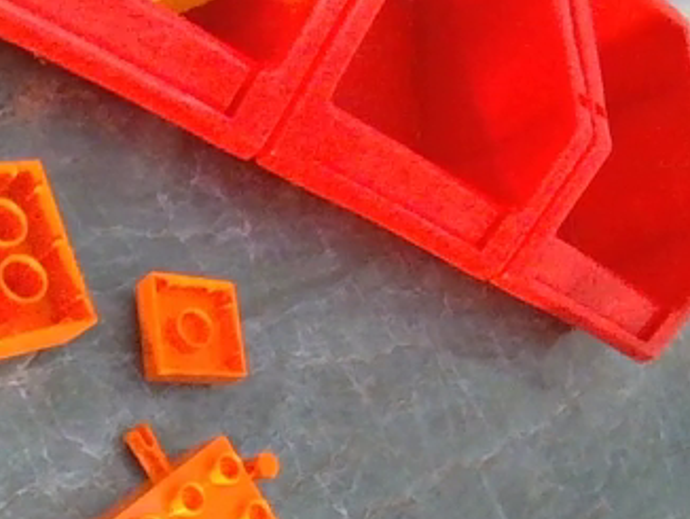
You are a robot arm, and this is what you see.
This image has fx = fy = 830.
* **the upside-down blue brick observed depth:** no upside-down blue brick visible
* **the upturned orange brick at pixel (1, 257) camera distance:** 20.8 centimetres
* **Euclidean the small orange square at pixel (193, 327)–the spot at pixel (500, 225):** 13.5 centimetres
